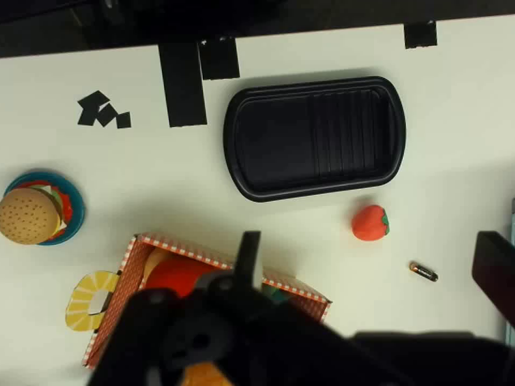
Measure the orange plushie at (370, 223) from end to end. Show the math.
Real size ≈ 5.3 cm
Endpoints: (352, 229), (387, 218)
Size in pixels = √((387 - 352)² + (229 - 218)²) = 37 px
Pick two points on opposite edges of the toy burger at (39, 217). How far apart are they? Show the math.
Real size ≈ 9.7 cm
Endpoints: (39, 172), (39, 244)
Size in pixels = 244 - 172 = 72 px
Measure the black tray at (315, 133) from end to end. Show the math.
Real size ≈ 25.3 cm
Endpoints: (224, 148), (404, 130)
Size in pixels = √((404 - 224)² + (148 - 130)²) = 181 px
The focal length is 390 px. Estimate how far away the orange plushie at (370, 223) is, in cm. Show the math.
Distance from the camera = focal length · real size / size in pixels = 390 · 5.3 / 37 = 55.9 cm
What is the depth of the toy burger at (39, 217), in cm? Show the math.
Distance from the camera = focal length · real size / size in pixels = 390 · 9.7 / 72 = 52.5 cm
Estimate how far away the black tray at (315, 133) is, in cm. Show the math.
Distance from the camera = focal length · real size / size in pixels = 390 · 25.3 / 181 = 54.5 cm
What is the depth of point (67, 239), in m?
0.54
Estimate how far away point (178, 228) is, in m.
0.57
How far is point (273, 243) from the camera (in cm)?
59.2
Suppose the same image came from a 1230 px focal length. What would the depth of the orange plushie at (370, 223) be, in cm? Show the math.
Distance from the camera = focal length · real size / size in pixels = 1230 · 5.3 / 37 = 176.2 cm
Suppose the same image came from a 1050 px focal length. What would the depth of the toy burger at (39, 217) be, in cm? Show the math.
Distance from the camera = focal length · real size / size in pixels = 1050 · 9.7 / 72 = 141.5 cm
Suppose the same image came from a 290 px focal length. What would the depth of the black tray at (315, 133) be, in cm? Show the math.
Distance from the camera = focal length · real size / size in pixels = 290 · 25.3 / 181 = 40.5 cm
